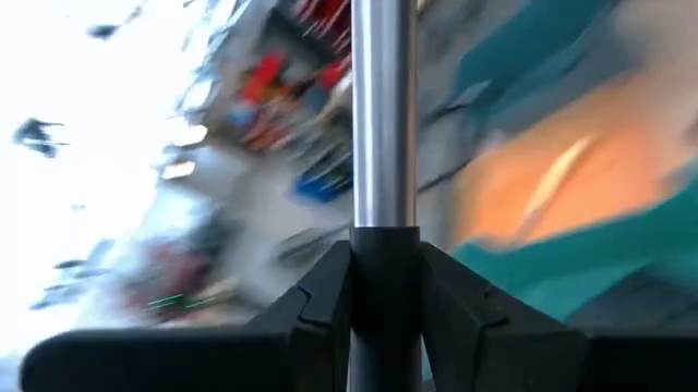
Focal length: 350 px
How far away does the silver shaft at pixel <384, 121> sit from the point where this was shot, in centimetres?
About 9.2 cm
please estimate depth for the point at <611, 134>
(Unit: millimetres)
About 476 mm
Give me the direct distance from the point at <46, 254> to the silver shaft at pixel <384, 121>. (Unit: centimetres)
About 394.4 cm
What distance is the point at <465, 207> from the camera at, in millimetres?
About 601 mm
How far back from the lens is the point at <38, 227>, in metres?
About 2.976 m
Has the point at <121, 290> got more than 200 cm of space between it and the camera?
Yes
